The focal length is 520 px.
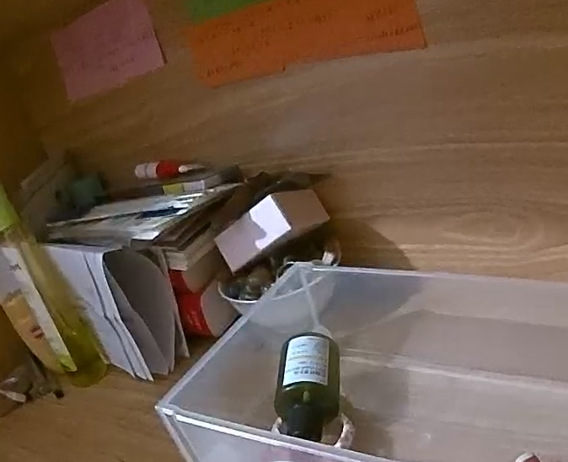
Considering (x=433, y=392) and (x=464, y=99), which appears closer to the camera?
(x=433, y=392)

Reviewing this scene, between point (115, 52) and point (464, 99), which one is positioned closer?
point (464, 99)

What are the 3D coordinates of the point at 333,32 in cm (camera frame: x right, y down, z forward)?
(3.8, -16.1, 39.6)

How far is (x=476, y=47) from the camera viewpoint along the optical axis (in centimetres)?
34.8

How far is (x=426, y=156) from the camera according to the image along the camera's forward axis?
0.408m

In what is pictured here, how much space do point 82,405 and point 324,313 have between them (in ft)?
0.802

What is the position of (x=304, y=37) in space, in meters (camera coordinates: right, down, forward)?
(0.017, -0.161, 0.408)

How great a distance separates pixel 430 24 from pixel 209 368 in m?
0.290

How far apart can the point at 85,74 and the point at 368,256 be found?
35.9 cm

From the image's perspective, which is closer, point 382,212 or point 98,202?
point 382,212

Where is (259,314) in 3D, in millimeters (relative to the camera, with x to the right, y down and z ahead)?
(-17, 56, 348)

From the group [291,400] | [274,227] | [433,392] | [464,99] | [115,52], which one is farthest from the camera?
[115,52]

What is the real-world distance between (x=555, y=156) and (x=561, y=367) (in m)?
0.156

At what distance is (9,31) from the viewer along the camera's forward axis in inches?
17.55

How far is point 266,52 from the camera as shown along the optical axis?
0.431m

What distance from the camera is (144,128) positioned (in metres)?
0.529

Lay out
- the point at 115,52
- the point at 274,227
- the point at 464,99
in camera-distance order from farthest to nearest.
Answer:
the point at 115,52, the point at 274,227, the point at 464,99

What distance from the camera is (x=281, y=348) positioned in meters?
0.348

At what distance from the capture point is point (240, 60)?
445 millimetres

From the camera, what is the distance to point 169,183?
1.592 feet

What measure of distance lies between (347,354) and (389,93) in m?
0.210

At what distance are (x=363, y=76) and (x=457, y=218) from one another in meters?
0.137

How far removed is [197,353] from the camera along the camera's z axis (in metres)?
0.466
